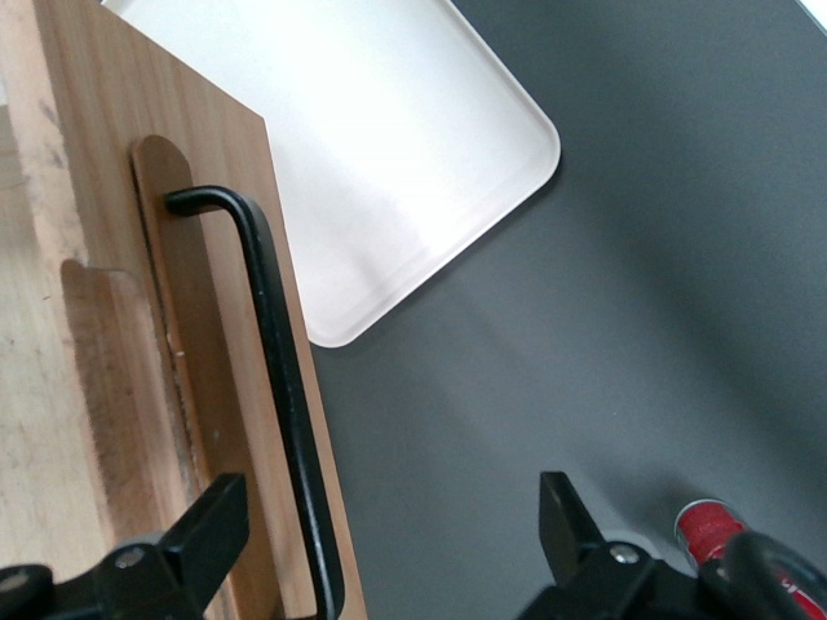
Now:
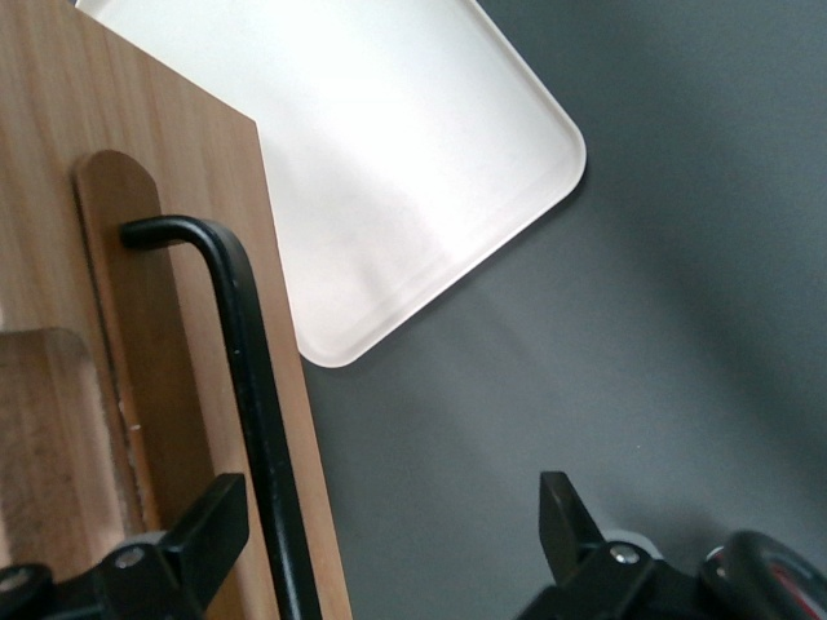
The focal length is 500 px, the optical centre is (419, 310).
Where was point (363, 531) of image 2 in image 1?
[363, 501]
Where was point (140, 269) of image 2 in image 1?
[179, 231]
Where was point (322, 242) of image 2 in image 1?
[321, 232]
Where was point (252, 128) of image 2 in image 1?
[261, 123]
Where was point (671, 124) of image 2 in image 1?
[636, 118]
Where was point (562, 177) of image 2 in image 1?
[540, 167]
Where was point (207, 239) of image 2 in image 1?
[234, 203]
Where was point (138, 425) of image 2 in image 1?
[182, 352]
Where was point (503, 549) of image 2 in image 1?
[493, 513]
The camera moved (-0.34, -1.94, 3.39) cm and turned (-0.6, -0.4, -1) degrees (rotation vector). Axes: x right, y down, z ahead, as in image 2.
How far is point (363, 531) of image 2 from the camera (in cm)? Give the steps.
Match in image 1: (363, 501)
Lens distortion: small
Without the rotation = (363, 501) rotated by (0.6, 0.4, 1) degrees = (363, 494)
Disparity in y = 494 - 531 = -37 px
Pixels from centre = 494 - 310 = 184 px
Depth = (focal length · move down - pixels from centre · move ahead) / disparity = (500 · (-1.94) - 184 · 3.39) / (-37) = (-970 - 623.76) / (-37) = -1593.76 / (-37) = 43.1 cm
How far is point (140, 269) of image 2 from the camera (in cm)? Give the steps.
Match in image 1: (179, 231)
Lens distortion: small
Without the rotation = (179, 231) rotated by (0.6, 0.4, 1) degrees = (184, 222)
Disparity in y = 222 - 269 = -47 px
Pixels from centre = 222 - 310 = -88 px
Depth = (focal length · move down - pixels from centre · move ahead) / disparity = (500 · (-1.94) - (-88) · 3.39) / (-47) = (-970 - (-298.32)) / (-47) = -671.68 / (-47) = 14.3 cm
